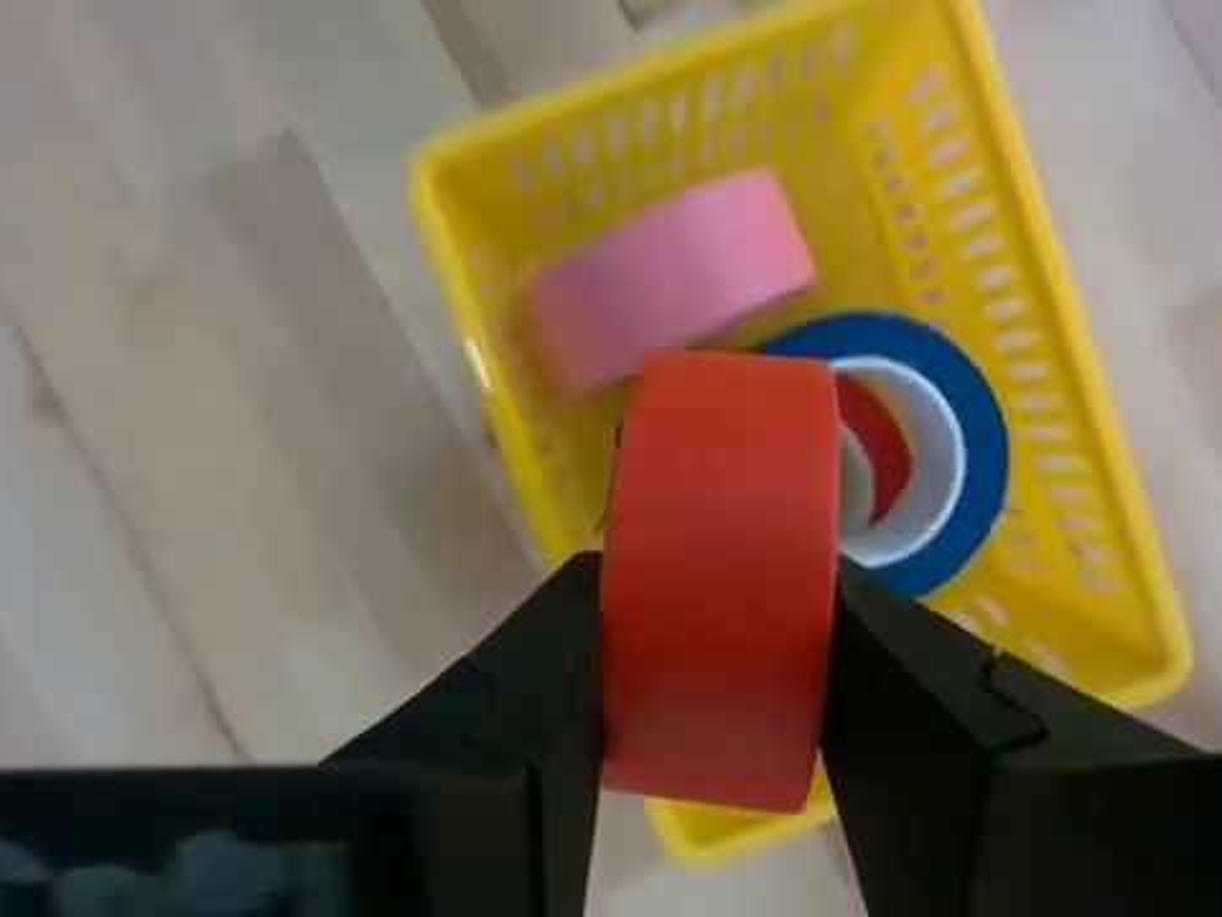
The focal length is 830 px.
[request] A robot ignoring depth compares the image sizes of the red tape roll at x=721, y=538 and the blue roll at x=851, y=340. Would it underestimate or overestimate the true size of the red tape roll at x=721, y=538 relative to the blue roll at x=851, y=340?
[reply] overestimate
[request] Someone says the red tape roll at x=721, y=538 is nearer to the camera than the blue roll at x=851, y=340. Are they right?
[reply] yes
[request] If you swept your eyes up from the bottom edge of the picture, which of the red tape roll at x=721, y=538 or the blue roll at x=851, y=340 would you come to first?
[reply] the red tape roll
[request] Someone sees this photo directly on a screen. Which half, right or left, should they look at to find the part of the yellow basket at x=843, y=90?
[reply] right
